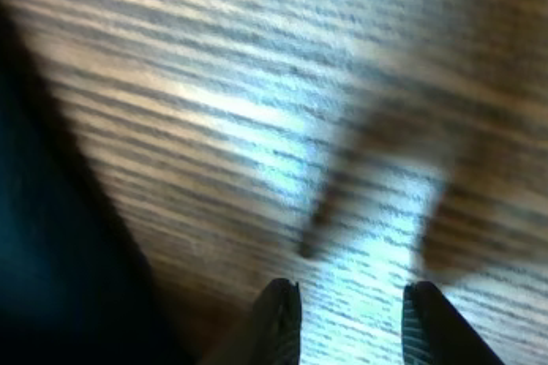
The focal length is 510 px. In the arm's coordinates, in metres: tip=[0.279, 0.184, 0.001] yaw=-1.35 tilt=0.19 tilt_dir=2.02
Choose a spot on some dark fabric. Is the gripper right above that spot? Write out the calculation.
Dark fabric: pixel (3, 316)
Spot straight below the gripper: (358, 269)
Error right in the image ≈ -0.078 m
Error up in the image ≈ -0.017 m
Image right, in the arm's axes = (cos(yaw), sin(yaw)) = (cos(-1.35), sin(-1.35)) = (0.219, -0.976)
Image up, in the arm's axes = (-sin(yaw), cos(yaw)) = (0.976, 0.219)
Move = error right · image right + error up · image up = -0.078 · (0.219, -0.976) + (-0.017) · (0.976, 0.219) = (-0.034, 0.072) m
Goal = tip + move = (0.279, 0.184) + (-0.034, 0.072) = (0.245, 0.256) m
Length of the move = √((-0.034)² + 0.072²) = 0.080 m
Lined up (within 0.02 m)? 0.080 ≥ 0.02, so no
